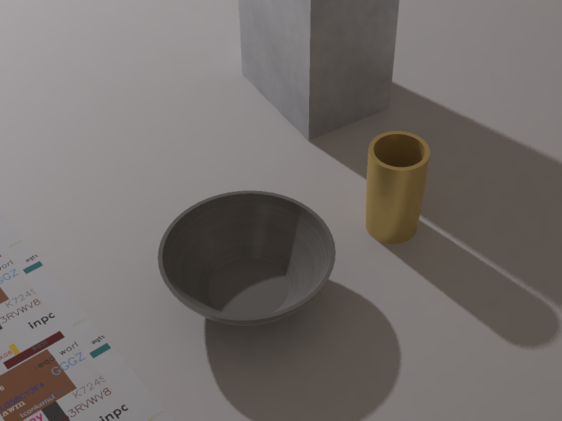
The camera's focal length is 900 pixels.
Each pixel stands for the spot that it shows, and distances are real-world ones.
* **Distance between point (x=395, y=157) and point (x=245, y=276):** 9.9 cm
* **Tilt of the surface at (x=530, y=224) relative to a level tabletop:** 0 degrees
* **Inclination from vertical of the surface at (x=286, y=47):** 0 degrees
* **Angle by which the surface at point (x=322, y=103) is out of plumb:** 0 degrees
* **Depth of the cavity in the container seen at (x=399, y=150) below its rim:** 5.0 cm
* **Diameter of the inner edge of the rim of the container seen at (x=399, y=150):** 2.6 cm
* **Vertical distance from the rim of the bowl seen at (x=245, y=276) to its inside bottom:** 2.7 cm
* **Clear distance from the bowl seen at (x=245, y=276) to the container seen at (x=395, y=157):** 3.1 cm
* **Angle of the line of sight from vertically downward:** 46 degrees
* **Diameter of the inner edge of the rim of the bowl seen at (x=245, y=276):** 8.0 cm
